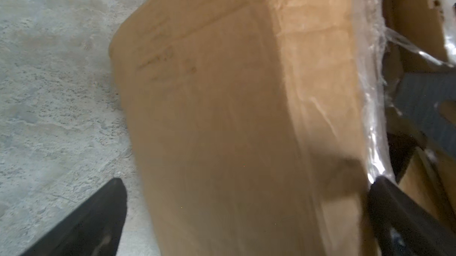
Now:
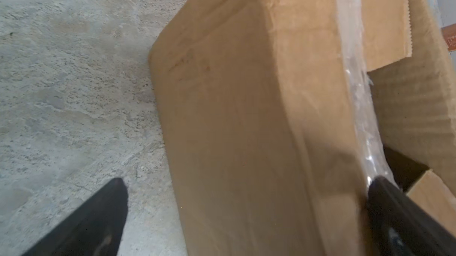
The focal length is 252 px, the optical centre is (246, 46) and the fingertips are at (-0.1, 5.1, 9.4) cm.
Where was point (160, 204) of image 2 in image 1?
[139, 207]
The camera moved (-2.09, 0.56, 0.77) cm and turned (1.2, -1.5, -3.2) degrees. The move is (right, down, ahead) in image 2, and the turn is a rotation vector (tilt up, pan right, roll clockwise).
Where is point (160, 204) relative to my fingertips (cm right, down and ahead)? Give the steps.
Same point in image 1: (139, 207)
Lens distortion: small
Without the rotation = (139, 207) rotated by (-1.2, 1.5, 3.2) degrees = (136, 207)
Parallax in x = 136 - 160 = -24 px
Pixels from centre = 136 - 246 = -110 px
Depth = (focal length * move right - pixels from centre * move ahead) / parallax = (252 * (-2.09) - (-110) * 0.77) / (-24) = (-526.68 - (-84.7)) / (-24) = -441.98 / (-24) = 18.4 cm
Right of the camera ~ -6.3 cm
Down from the camera ~ 10.8 cm
From the fingertips = (right, down, depth) - fingertips = (-6.3, 10.8, 18.4) - (-0.1, 5.1, 9.4) = (-6.2, 5.7, 9.0) cm
Between the fingers? no
